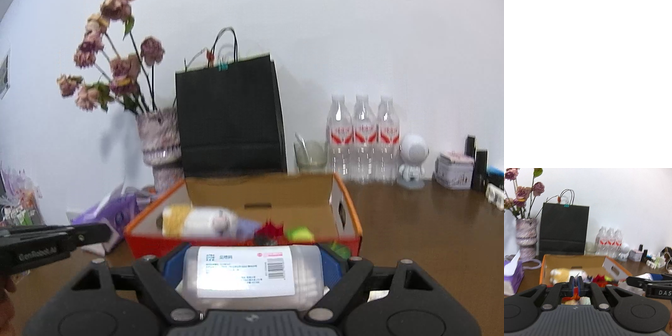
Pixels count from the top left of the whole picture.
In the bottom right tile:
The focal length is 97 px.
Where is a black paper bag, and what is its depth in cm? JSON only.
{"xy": [564, 228], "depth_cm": 49.1}
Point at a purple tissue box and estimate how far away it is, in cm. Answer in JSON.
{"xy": [507, 277], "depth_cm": 23.2}
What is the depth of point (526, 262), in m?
0.482
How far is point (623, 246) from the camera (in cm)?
64.9
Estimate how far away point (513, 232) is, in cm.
54.0
